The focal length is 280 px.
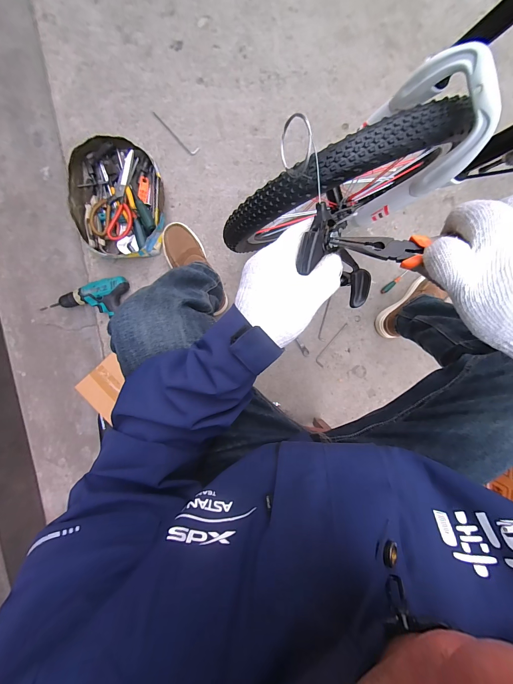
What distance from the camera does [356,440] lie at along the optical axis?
47.1cm

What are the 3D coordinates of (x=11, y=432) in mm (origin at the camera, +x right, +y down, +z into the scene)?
(-703, 261, 798)

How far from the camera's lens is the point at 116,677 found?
15.0 cm

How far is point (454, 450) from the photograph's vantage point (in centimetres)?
41.5

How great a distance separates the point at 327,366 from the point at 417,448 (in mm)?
447

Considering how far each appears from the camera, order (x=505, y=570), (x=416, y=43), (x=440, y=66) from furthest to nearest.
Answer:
(x=416, y=43) → (x=440, y=66) → (x=505, y=570)

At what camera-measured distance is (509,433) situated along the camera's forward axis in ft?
1.269

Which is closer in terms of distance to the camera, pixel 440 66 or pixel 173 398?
pixel 173 398

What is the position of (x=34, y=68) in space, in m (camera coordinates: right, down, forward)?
(-0.587, -0.725, 0.736)

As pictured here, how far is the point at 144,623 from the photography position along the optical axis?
0.170m

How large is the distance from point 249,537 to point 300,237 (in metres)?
0.273

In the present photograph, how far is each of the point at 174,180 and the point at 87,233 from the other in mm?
282

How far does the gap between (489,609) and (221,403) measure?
23.8 centimetres

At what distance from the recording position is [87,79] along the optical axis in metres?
0.739

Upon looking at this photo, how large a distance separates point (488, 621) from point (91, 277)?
953mm

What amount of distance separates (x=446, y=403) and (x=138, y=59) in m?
1.105

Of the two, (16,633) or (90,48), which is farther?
(90,48)

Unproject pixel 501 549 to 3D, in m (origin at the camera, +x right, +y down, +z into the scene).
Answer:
(0.171, 0.145, 0.194)

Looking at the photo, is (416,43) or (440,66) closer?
(440,66)

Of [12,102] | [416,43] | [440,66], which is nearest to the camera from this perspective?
[440,66]

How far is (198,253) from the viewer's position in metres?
0.745

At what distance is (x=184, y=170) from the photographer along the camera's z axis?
78.8 cm

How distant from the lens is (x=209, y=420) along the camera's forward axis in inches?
11.08
